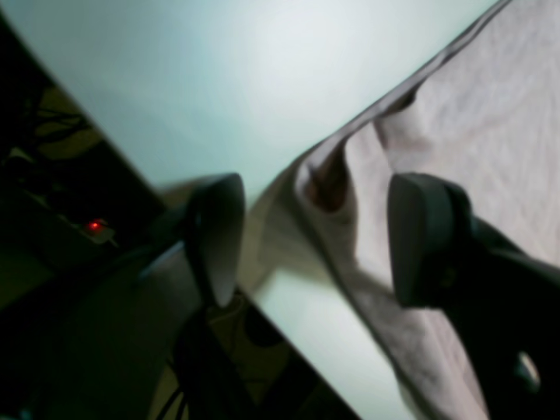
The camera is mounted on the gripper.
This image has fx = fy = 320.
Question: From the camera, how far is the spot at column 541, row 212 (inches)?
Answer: 10.2

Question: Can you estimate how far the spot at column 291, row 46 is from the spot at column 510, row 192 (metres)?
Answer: 0.209

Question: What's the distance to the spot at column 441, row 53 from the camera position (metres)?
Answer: 0.158

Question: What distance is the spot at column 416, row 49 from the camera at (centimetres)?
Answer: 15.0

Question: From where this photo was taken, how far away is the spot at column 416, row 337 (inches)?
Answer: 7.6

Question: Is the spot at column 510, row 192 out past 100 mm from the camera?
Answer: Yes

